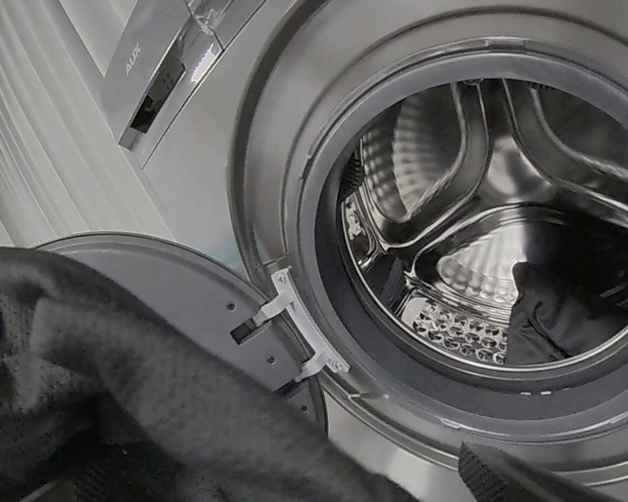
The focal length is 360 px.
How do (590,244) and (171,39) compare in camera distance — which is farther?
(590,244)

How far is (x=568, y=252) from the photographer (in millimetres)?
457

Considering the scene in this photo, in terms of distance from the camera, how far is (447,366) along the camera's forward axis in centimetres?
37.0

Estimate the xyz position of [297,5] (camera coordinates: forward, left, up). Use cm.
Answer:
(21.2, 0.8, 16.3)

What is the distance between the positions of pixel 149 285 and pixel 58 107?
1663mm

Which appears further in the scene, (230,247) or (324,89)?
(230,247)

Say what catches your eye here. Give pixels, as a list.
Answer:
- garment [241, 485]

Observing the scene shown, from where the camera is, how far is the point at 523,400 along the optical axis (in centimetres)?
30.7

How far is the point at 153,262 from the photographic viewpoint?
12.35 inches

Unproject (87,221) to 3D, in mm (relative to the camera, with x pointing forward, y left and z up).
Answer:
(1714, 1213, 169)

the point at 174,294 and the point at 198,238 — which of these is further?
the point at 198,238

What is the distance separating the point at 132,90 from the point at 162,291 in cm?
21.1

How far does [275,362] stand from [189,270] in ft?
0.402

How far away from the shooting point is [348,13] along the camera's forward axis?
0.683ft

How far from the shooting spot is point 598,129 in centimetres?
37.3

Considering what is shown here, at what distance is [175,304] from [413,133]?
1.352 feet

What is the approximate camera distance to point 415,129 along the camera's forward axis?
0.516 metres

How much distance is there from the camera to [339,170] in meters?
0.287
